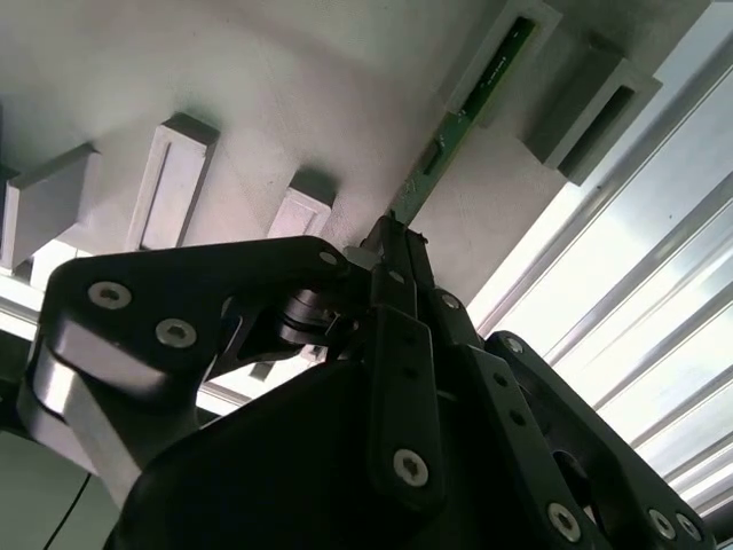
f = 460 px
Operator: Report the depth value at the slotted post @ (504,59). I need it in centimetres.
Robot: Around 13 centimetres.
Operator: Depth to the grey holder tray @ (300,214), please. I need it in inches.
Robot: That's 7 inches.
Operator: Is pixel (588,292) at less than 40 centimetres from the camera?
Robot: Yes
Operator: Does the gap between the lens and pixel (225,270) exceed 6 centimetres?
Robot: Yes
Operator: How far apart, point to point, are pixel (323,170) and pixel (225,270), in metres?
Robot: 0.08 metres or so.
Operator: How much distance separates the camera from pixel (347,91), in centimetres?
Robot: Looks like 15 centimetres.
